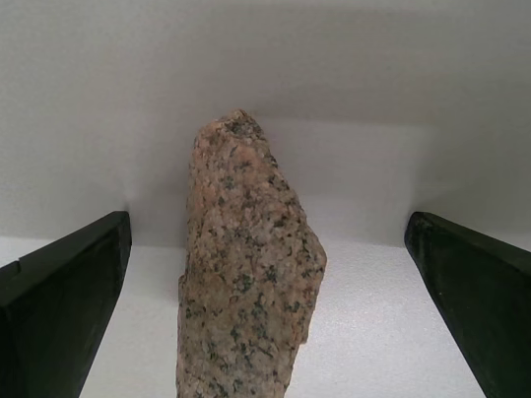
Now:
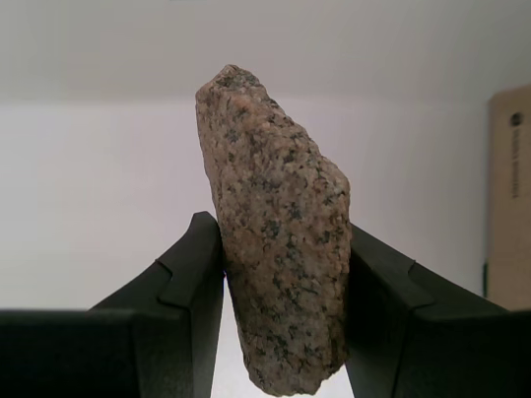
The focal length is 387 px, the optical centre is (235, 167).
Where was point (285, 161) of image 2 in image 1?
moved
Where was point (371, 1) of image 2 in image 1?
out of view
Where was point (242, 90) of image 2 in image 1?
moved
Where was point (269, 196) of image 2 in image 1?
moved
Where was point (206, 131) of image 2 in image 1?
moved
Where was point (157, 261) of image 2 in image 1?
on the gripper
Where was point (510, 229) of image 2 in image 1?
out of view
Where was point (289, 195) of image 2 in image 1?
moved
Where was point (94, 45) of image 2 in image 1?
out of view
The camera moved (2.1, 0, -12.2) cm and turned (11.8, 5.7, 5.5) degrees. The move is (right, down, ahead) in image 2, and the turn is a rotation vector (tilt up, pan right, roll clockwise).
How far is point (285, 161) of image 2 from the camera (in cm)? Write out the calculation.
In image 1: it moved, so can't triangulate
Depth: about 7.7 cm
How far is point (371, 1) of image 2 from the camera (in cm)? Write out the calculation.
In image 1: out of view, so can't triangulate
Depth: about 23.9 cm
